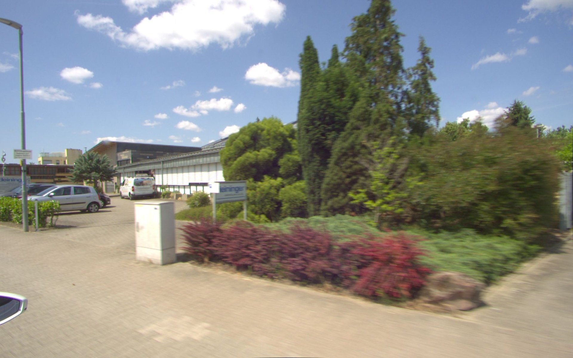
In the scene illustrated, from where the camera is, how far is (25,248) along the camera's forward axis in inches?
274

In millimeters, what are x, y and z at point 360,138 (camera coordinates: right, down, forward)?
(1724, -1041, 6900)

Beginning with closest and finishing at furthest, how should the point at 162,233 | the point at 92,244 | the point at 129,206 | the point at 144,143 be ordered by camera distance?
the point at 162,233
the point at 92,244
the point at 129,206
the point at 144,143

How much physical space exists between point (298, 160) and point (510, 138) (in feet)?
19.1

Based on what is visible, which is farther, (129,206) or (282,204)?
(129,206)

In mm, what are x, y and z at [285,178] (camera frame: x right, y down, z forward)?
(-47, -182, 10081)

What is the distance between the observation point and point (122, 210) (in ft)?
55.5

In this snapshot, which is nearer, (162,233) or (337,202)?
(162,233)

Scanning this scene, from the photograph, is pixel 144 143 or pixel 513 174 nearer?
pixel 513 174

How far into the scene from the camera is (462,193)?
562 centimetres

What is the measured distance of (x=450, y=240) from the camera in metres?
5.49

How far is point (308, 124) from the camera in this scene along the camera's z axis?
7899 mm

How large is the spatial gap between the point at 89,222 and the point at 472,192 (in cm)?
1301

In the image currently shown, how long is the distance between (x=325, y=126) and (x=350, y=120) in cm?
186

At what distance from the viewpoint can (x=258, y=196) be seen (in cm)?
929

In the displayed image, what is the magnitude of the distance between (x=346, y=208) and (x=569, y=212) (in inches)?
281

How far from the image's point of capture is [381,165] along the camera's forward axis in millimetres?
6637

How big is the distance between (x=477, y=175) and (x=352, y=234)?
2647mm

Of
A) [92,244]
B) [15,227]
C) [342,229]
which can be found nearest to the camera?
[342,229]

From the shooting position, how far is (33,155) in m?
9.64

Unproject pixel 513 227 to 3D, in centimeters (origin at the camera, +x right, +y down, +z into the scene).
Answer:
(425, 78, 550)

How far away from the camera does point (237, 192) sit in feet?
23.6

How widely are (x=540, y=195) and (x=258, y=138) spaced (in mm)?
7576
